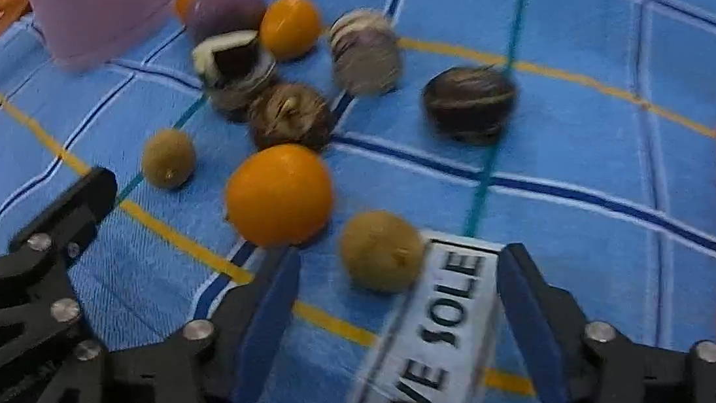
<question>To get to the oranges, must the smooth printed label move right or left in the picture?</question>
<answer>left</answer>
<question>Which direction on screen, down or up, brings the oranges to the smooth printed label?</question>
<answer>down</answer>
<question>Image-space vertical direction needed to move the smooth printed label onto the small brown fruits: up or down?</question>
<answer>up</answer>
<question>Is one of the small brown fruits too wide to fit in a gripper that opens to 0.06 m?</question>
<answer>nope</answer>
